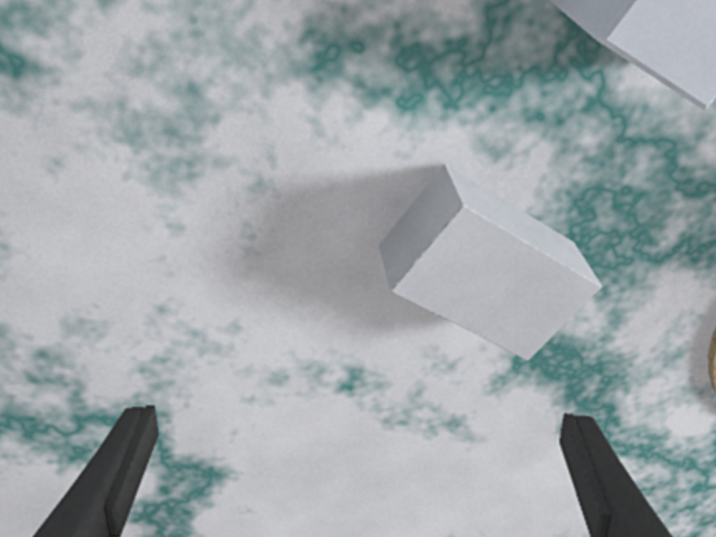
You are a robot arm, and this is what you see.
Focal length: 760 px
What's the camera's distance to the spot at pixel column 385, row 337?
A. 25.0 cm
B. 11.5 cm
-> A.
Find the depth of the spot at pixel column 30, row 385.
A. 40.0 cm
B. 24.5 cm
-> B.
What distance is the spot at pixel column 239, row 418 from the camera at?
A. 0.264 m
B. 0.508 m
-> A.
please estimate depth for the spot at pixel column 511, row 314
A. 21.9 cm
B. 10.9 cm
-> A.
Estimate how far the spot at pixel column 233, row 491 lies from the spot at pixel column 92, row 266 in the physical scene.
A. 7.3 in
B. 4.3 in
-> B.
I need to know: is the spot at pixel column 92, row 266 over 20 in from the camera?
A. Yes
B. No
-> B.
